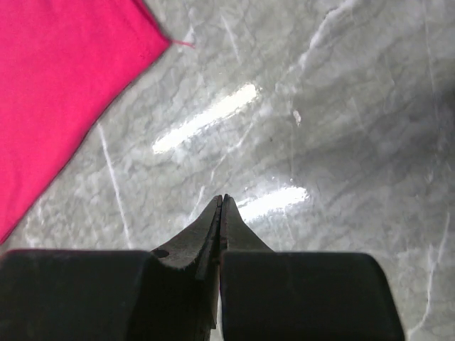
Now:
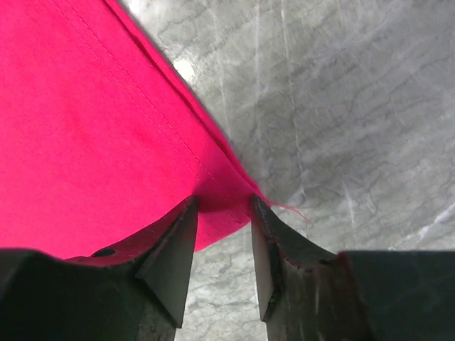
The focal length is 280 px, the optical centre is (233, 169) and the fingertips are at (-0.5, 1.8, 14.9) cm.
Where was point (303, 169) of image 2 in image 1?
[189, 7]
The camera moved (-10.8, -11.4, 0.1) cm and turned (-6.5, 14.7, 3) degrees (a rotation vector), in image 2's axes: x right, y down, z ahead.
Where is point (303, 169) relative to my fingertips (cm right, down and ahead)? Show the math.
In image 1: (189, 7)
Lens distortion: small
Without the rotation = (189, 7) rotated by (6.5, -14.7, -3) degrees = (92, -51)
Disparity in y = -51 - 169 = -220 px
Pixels from centre = -51 - 169 = -220 px
Depth = (focal length * move down - pixels from centre * move ahead) / disparity = (280 * (-11.4) - (-220) * 0.1) / (-220) = (-3192 - (-22)) / (-220) = -3170 / (-220) = 14.4 cm
Right of the camera = (x - centre x) * depth / focal length = (303 - 233) * 14.4 / 280 = 3.6 cm
Down from the camera = (y - centre y) * depth / focal length = (169 - 169) * 14.4 / 280 = 0.0 cm
From the fingertips = (right, down, depth) - fingertips = (3.6, 0.0, 14.4) - (-0.5, 1.8, 14.9) = (4.1, -1.8, -0.5) cm
If I closed now, would that point be between the fingertips? maybe
